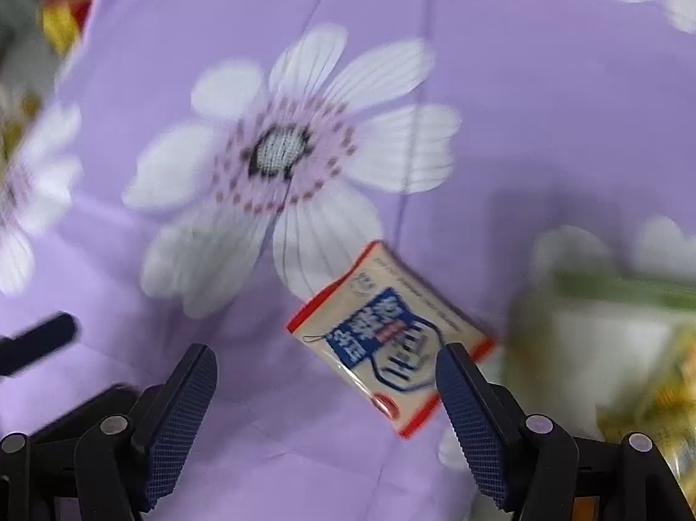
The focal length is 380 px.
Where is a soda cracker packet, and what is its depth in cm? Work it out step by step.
Pixel: (380, 326)
Edge pixels: (347, 382), (432, 291)
Size in pixels = √((432 - 347)² + (382 - 291)²) = 125 px
Real size ≈ 6.9 cm
Depth = focal length · real size / size in pixels = 380 · 6.9 / 125 = 21.0 cm
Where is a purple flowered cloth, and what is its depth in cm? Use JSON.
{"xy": [503, 53], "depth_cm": 24.9}
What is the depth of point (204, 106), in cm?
28.5
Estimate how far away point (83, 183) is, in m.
0.284
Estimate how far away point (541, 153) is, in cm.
22.2
